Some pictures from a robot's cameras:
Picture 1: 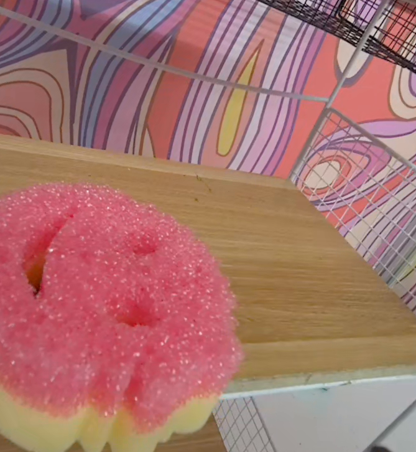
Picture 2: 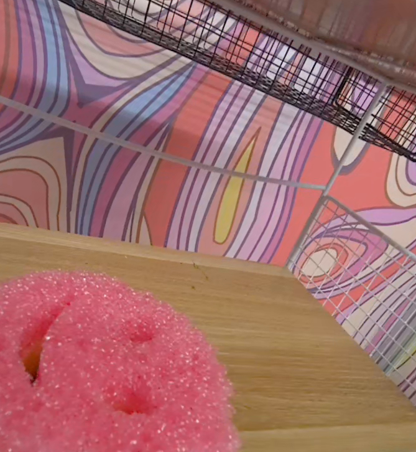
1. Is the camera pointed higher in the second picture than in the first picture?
yes
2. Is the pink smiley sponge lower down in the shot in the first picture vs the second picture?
no
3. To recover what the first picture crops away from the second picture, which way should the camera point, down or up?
up
